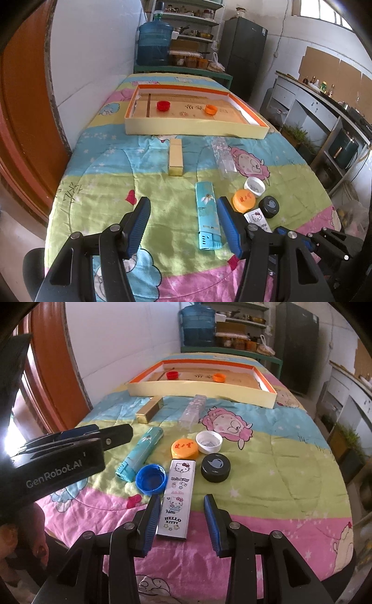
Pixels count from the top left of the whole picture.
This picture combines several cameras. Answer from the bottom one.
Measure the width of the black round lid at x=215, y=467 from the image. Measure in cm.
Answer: About 3.0 centimetres across.
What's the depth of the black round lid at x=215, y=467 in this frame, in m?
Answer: Depth: 0.136 metres.
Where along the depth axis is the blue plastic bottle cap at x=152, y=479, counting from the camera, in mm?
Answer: 140 millimetres, roughly.
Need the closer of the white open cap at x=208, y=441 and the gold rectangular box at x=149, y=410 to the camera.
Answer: The white open cap is nearer the lens.
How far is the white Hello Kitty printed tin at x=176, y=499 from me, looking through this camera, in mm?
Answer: Estimated at 119 millimetres.
